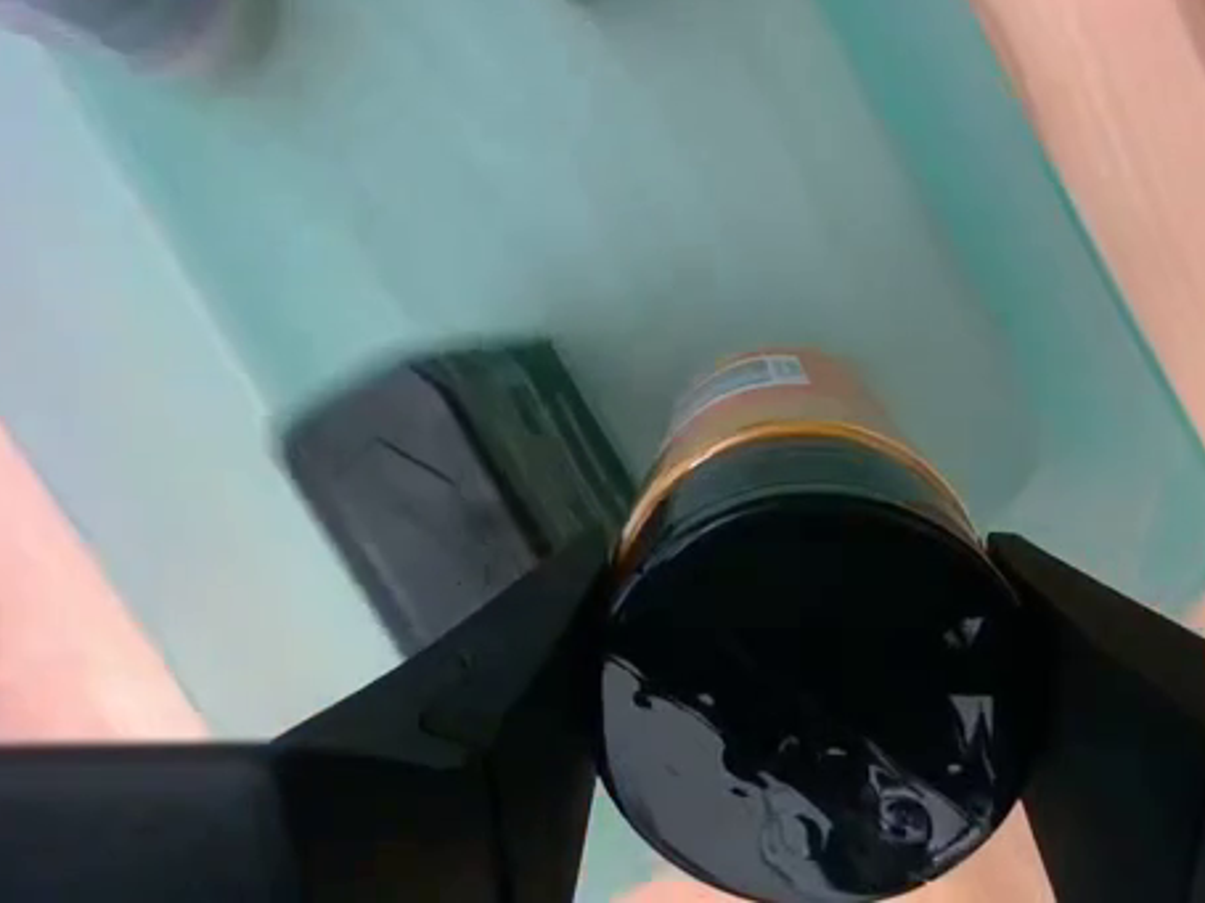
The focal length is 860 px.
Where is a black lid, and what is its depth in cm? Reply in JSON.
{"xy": [817, 692], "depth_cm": 7.7}
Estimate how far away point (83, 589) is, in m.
0.230
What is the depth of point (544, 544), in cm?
14.0
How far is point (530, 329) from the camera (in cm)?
21.5
